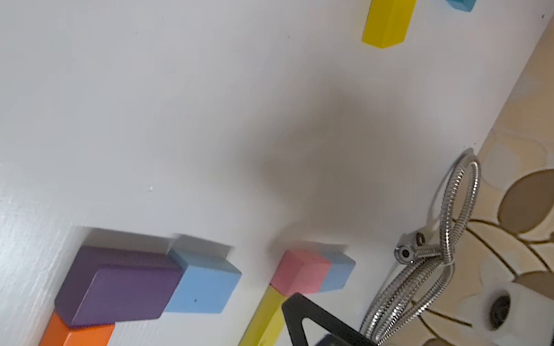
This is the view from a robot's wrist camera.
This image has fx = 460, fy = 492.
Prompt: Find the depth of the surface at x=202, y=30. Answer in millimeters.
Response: 191 mm

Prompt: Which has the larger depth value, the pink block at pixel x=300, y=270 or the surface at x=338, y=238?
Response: the surface at x=338, y=238

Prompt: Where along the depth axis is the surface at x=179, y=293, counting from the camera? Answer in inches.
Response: 9.5 in

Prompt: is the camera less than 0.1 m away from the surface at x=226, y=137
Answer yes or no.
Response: no

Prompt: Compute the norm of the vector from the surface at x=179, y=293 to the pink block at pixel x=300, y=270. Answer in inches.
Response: 5.4 in

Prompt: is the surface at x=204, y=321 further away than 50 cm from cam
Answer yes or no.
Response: no

